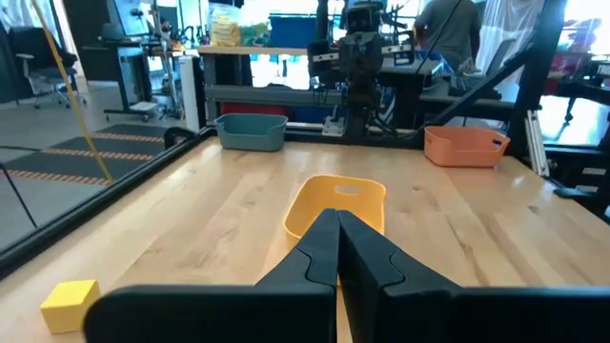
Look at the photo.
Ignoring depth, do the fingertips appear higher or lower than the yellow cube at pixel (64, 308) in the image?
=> Higher.
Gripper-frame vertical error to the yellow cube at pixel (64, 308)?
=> Down by 5.2 inches.
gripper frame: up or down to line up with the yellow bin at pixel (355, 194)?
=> Down.
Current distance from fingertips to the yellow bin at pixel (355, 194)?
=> 12.5 inches.
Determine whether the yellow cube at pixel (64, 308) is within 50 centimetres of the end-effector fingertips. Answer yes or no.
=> Yes.
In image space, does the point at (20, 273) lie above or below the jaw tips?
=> Below.
